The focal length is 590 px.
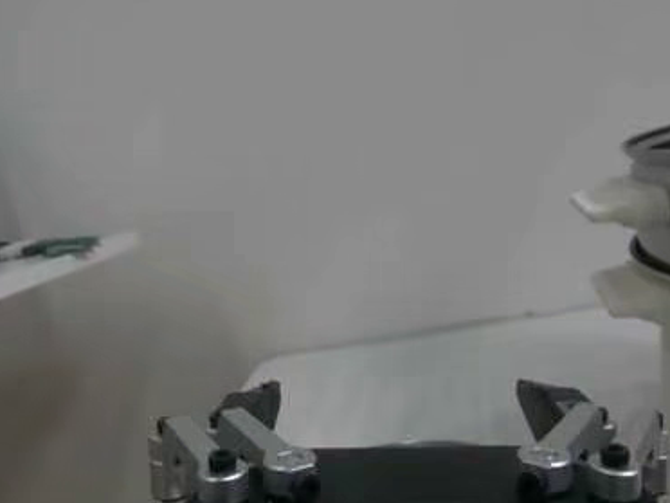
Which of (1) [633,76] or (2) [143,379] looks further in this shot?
(2) [143,379]

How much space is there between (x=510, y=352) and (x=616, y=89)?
0.329 meters

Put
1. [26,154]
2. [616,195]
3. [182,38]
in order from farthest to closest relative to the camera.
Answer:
[26,154]
[182,38]
[616,195]

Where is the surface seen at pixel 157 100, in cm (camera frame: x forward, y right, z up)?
(77.8, -22.8, 19.5)

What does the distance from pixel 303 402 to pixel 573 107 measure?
1.509ft

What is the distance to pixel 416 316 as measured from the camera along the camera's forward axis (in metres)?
0.770

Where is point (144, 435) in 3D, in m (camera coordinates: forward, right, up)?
(0.882, -0.277, -0.269)

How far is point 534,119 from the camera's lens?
2.273 ft

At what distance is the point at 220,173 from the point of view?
78.1 cm

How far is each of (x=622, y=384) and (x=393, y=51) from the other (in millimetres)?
449

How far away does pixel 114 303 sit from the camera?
0.849 meters

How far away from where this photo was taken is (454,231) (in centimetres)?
73.9

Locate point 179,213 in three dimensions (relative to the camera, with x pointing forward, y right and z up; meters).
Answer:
(0.803, -0.207, 0.050)

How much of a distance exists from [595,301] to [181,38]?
616 millimetres

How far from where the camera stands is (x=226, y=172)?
779mm

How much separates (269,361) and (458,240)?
299mm

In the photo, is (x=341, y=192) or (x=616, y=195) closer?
(x=616, y=195)

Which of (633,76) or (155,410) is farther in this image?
(155,410)

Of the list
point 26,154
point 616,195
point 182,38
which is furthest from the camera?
point 26,154

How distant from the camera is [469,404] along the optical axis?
55.0cm

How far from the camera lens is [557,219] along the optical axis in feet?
2.332

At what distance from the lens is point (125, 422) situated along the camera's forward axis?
0.884m

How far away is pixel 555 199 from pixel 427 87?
20.6 centimetres
